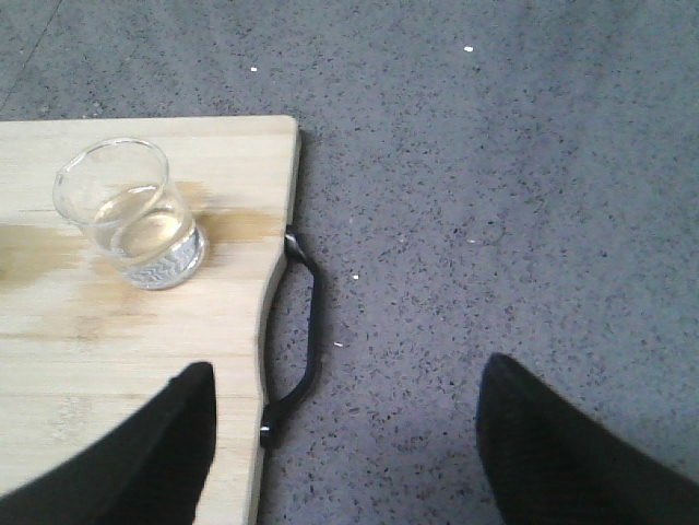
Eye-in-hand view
Q1. Give me the depth of the spot at 439,43.
1. 15.3 in
2. 22.5 in
A1. 1

Q2. I want to know how far the spot at 380,362 is from the camera.
1. 5.2 in
2. 10.2 in
A2. 2

Q3. How far is the spot at 104,104 from me, looking through this camera?
1. 14.9 in
2. 7.9 in
A3. 1

Q4. Can you tell how far the spot at 294,352 is from the camera?
1. 5.3 in
2. 20.5 in
3. 10.4 in
A4. 3

